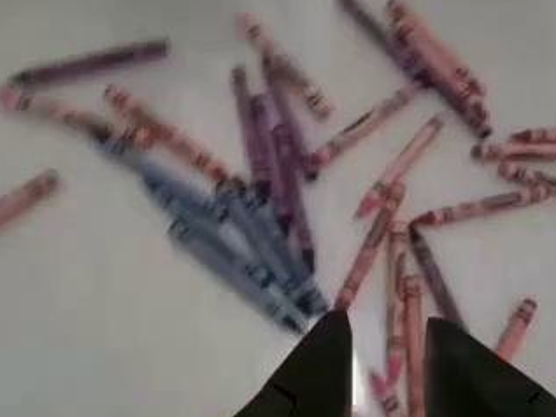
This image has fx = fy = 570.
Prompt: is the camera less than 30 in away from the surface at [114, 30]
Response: Yes

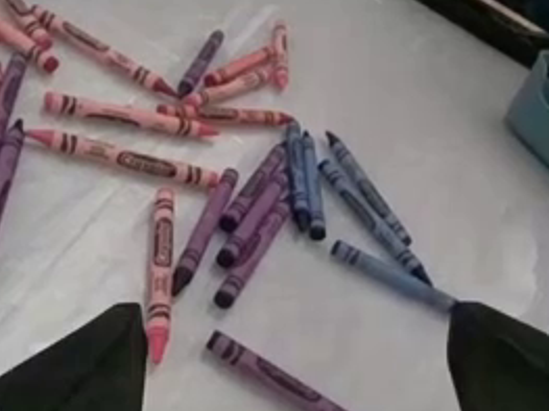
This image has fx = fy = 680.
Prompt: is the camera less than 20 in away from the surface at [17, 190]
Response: Yes

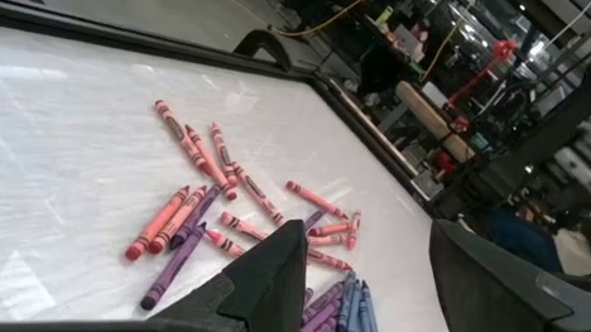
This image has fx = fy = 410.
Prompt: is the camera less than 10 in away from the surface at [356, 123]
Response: No

